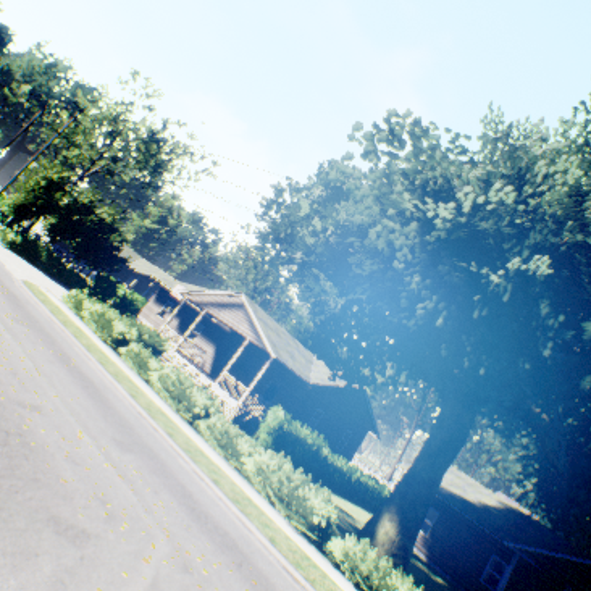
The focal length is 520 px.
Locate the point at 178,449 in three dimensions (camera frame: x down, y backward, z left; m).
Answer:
(4.66, -17.15, 3.52)

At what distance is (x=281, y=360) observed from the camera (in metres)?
32.0

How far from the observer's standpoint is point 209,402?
2249 centimetres

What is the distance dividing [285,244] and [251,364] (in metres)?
16.7

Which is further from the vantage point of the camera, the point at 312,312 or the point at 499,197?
the point at 312,312

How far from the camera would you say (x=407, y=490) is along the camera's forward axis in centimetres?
2124

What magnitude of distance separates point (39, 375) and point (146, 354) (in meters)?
11.1

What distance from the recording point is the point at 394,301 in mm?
19446

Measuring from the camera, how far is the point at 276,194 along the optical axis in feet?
94.5

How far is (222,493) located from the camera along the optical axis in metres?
15.6

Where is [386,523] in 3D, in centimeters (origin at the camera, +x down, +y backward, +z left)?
(872, -2099, -366)

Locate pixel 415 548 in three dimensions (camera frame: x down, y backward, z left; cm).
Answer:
(1546, -3361, -767)

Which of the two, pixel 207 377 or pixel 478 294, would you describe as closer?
pixel 478 294

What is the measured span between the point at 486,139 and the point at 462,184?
687 cm

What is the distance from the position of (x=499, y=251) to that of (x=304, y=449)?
63.9ft

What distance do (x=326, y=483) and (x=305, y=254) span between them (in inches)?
681

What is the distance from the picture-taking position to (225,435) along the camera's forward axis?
20.8m

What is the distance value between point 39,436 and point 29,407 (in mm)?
1393

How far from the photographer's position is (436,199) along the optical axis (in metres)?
17.3

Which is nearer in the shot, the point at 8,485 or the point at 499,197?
the point at 8,485

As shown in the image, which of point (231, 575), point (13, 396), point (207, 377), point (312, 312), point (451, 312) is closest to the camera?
point (231, 575)

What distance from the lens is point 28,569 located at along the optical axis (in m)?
6.96

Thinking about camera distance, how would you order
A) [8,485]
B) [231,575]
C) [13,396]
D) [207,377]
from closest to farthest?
[8,485] < [231,575] < [13,396] < [207,377]
